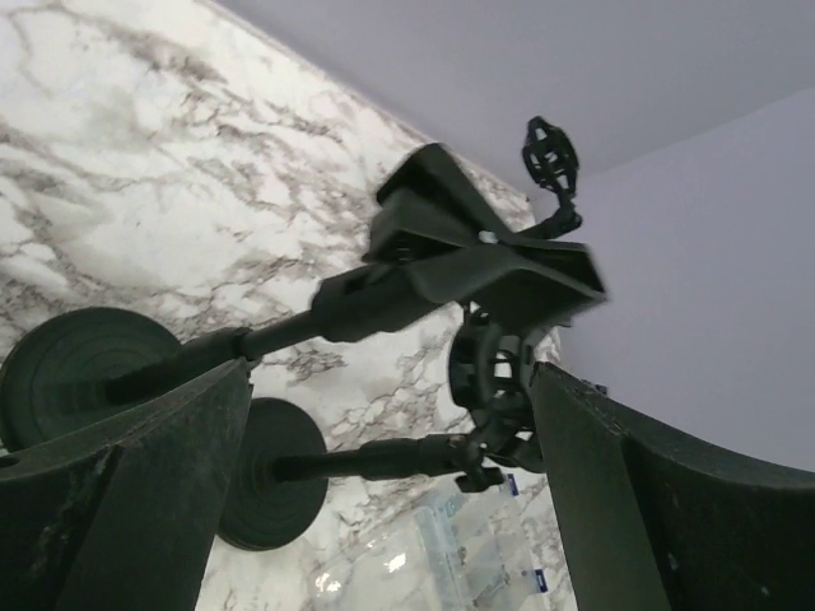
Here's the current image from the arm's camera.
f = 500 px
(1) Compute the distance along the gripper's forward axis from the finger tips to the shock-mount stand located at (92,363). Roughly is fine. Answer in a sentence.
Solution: The approach depth from the fingertips to the shock-mount stand located at (92,363) is about 3 inches.
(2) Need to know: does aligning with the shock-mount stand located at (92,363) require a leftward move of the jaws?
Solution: Yes.
